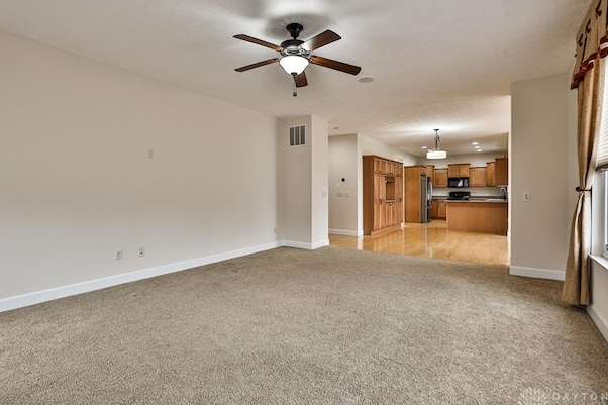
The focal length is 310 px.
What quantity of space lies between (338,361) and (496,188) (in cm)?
1253

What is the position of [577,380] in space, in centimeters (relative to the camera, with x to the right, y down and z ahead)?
(168, 109, 192)

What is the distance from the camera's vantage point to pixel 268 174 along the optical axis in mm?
6373

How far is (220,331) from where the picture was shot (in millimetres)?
2648

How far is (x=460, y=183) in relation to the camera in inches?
491

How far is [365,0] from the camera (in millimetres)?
2545

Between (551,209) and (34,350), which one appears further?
(551,209)

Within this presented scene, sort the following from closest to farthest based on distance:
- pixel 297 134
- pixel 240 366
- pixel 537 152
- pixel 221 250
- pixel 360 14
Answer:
pixel 240 366
pixel 360 14
pixel 537 152
pixel 221 250
pixel 297 134

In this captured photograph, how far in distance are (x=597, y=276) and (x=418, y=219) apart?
8.59m

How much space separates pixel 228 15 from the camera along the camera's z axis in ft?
9.14

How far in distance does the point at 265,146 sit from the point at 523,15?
14.8 ft

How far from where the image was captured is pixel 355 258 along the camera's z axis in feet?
18.0

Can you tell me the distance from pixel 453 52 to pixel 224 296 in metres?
3.74

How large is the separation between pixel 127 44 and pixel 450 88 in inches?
169

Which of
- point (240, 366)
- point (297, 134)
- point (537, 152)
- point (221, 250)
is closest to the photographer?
point (240, 366)

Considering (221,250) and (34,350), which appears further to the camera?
(221,250)

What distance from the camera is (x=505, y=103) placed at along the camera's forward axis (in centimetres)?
540

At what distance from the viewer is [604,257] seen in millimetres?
2770

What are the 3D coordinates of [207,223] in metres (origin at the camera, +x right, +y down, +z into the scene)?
(-1.58, 0.35, 5.16)

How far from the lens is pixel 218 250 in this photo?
5.36m

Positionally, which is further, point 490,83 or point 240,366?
point 490,83

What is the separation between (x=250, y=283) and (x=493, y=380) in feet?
9.18

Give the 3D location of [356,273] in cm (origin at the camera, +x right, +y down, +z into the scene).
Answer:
(75, 101, 451)
